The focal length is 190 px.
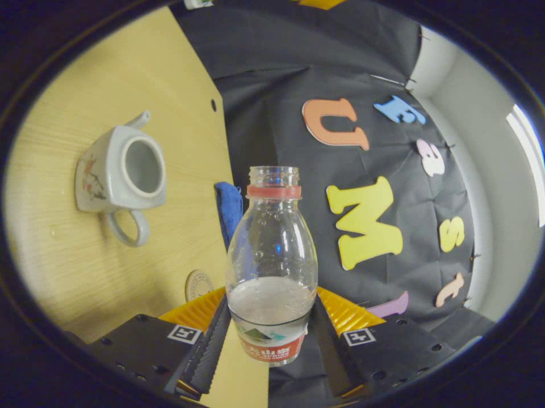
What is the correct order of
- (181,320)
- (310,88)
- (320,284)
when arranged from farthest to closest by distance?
(310,88)
(320,284)
(181,320)

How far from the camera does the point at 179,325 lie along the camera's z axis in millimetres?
63

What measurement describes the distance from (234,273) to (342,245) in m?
0.599

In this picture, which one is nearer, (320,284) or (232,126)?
(320,284)

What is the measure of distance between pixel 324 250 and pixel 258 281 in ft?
1.888

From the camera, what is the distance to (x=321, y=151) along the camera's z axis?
0.698m

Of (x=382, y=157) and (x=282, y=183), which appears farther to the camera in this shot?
(x=382, y=157)

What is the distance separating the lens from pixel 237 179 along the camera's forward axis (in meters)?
0.680

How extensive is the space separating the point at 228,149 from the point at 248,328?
729 mm

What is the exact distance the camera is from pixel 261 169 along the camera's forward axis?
10.4cm

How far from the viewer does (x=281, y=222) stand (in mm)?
103

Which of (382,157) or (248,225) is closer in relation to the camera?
(248,225)

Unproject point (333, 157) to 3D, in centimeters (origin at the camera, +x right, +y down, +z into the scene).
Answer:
(24.9, -21.6, 69.4)

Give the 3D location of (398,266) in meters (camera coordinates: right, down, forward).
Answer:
(0.527, 0.296, 0.583)

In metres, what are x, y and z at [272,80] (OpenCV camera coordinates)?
(-0.006, -0.767, 0.773)

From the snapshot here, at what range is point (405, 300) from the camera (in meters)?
0.506

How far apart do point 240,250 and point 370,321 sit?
0.305 feet

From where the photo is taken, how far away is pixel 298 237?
10.3 cm

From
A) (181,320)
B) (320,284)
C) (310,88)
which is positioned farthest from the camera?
(310,88)

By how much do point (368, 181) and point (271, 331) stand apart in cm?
73.4

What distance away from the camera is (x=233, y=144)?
711mm

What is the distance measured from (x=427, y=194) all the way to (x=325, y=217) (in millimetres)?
600

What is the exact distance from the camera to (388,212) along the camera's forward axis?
25.22 inches
